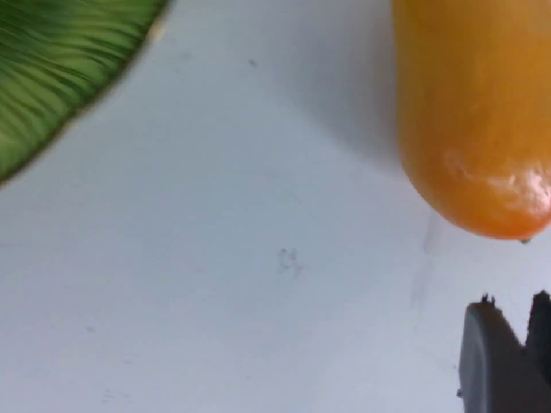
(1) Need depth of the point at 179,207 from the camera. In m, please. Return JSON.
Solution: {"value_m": 0.229}
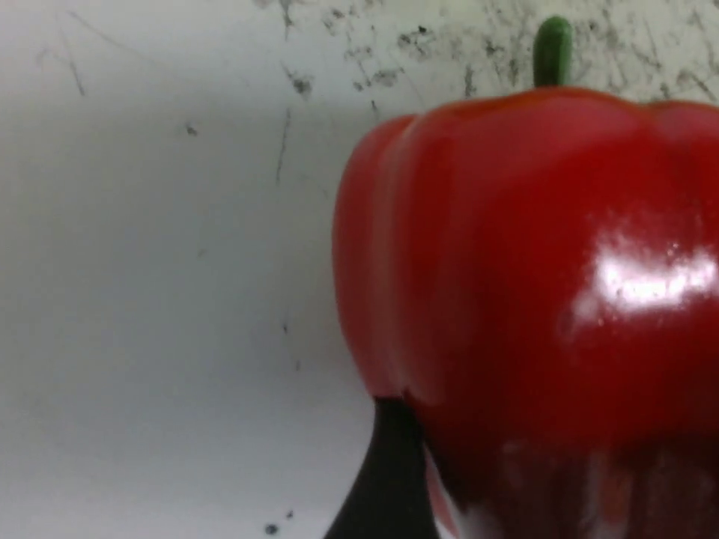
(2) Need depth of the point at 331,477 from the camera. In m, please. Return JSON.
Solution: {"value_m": 0.145}
